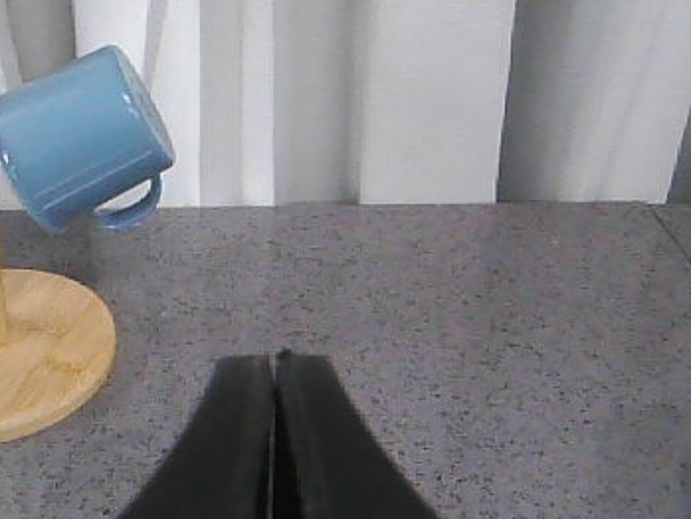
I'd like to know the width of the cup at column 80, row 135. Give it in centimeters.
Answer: 7.5
